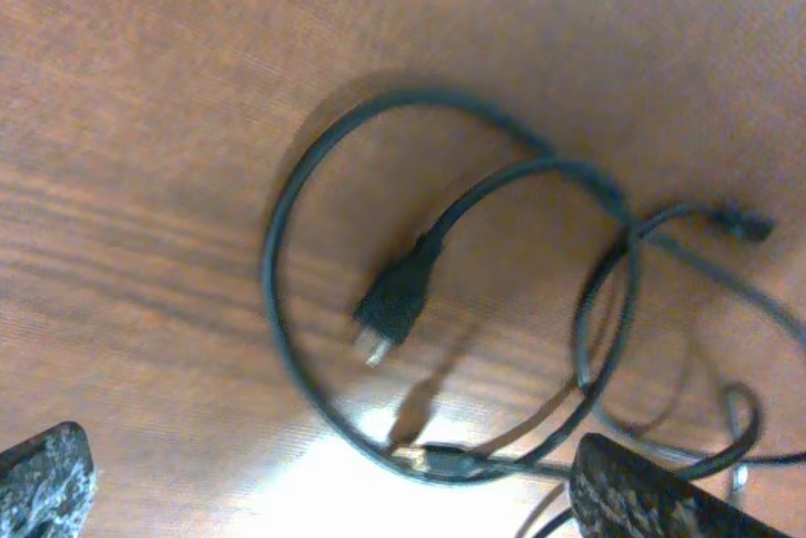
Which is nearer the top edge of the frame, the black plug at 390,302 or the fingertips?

the black plug at 390,302

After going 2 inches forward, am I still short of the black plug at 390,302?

yes

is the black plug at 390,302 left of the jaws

no

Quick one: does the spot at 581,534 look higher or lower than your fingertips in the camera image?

lower

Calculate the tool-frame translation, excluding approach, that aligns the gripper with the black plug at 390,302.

right by 0.8 inches; down by 0.8 inches

